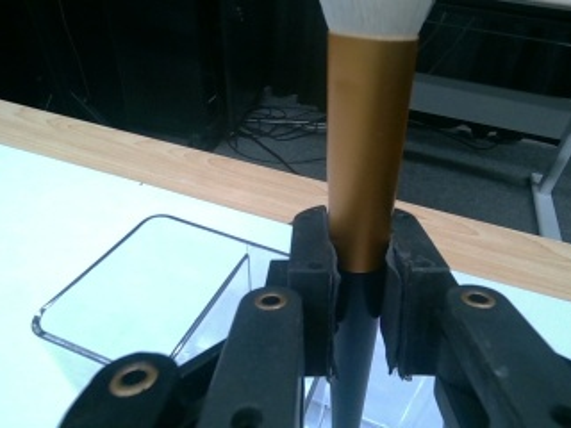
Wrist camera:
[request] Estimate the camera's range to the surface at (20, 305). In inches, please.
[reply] 9.8 in
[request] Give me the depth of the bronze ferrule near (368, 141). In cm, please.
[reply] 7.2 cm
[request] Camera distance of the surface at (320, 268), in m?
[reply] 0.077 m
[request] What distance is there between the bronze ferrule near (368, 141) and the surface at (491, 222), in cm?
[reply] 150.8 cm
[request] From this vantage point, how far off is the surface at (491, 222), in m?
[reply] 1.379 m
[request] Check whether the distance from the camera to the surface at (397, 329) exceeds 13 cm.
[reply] no
